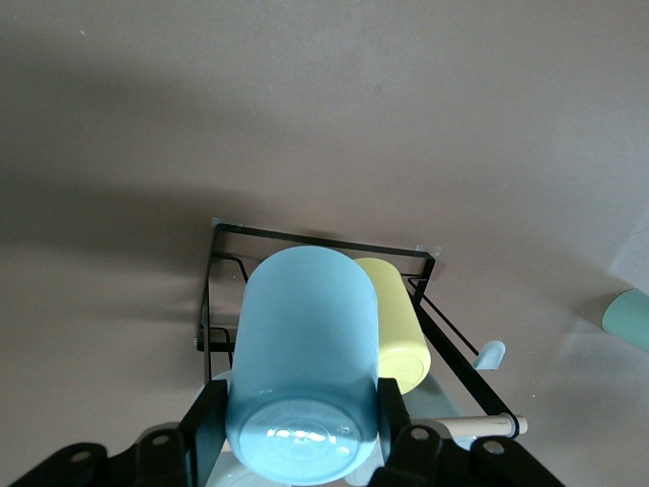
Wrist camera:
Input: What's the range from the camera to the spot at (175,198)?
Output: The distance between the lens and the spot at (175,198) is 32.7 cm.
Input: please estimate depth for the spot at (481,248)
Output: The camera depth at the spot at (481,248) is 45.0 cm.
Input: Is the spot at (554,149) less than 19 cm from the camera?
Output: no
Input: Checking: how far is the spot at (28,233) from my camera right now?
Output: The spot at (28,233) is at a depth of 30.6 cm.
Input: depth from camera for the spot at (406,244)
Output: As far as I can tell, the spot at (406,244) is 41.7 cm from the camera.
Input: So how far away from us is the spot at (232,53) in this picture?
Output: The spot at (232,53) sits 29.4 cm from the camera.
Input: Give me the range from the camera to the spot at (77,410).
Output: The spot at (77,410) has a depth from the camera of 38.6 cm.
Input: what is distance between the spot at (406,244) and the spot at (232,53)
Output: Straight-line distance, the spot at (406,244) to the spot at (232,53): 24.3 cm.
